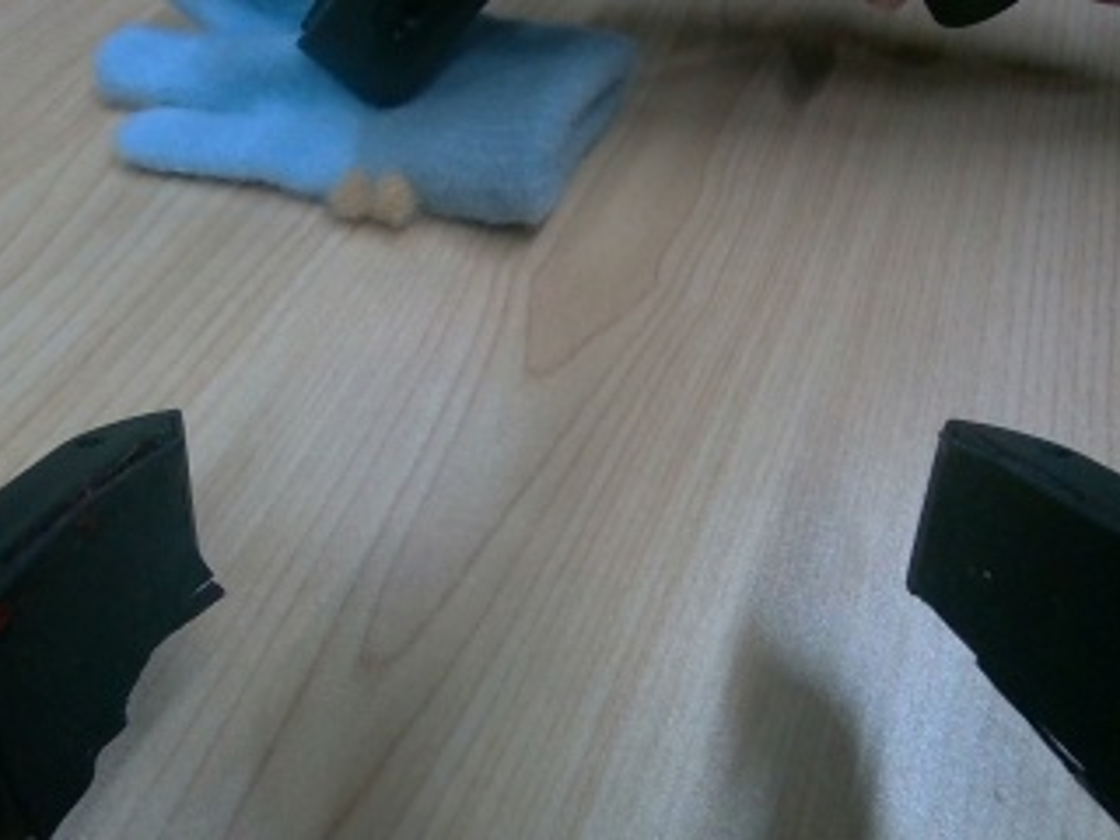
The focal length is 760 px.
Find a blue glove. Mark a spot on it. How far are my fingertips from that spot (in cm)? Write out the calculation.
Where the fingertips would meet: at (547, 471), depth ≈ 11.4 cm
Blue glove: at (470, 155), depth ≈ 15.2 cm
Forward = object depth - fingertip depth = 15.2 - 11.4 = 3.8 cm
Right of the fingertips ≈ -1.2 cm
Down from the fingertips ≈ -6.0 cm
Straight-line distance = √(forward² + right² + down²) = √(3.8² + (-1.2)² + (-6.0)²) = 7.2 cm
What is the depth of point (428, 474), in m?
0.13
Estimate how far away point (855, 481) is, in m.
0.12
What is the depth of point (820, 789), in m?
0.10
